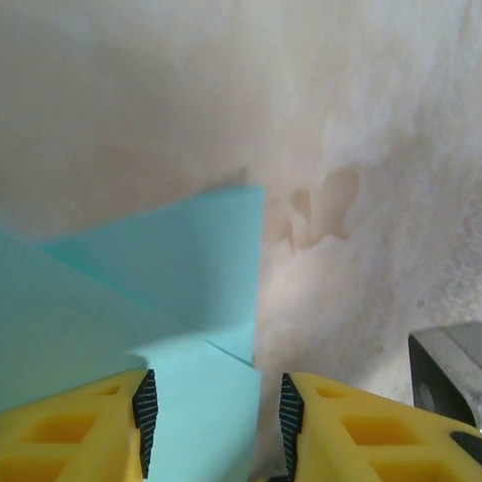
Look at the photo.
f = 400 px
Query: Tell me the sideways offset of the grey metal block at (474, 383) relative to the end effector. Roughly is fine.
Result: Maybe 7 centimeters right.
